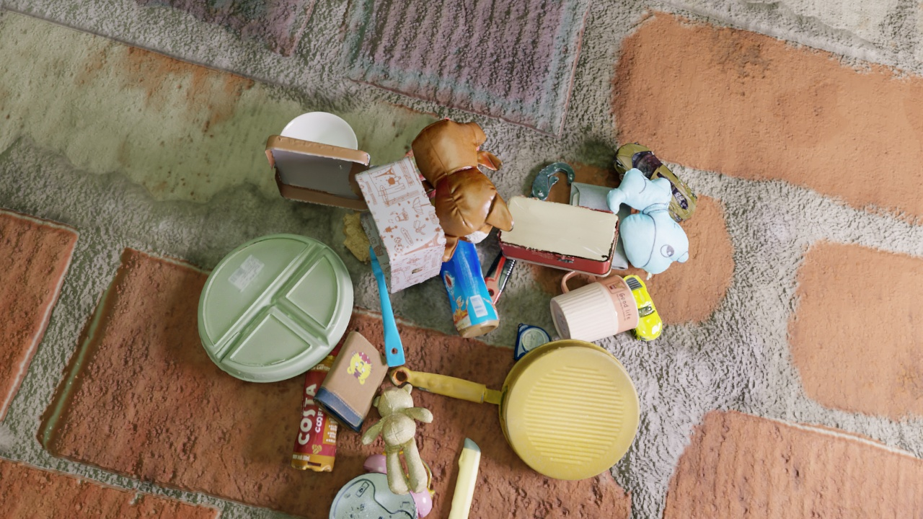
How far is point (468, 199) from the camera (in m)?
0.893
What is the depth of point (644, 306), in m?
0.998
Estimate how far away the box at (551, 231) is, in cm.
97.4
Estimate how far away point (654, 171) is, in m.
1.029
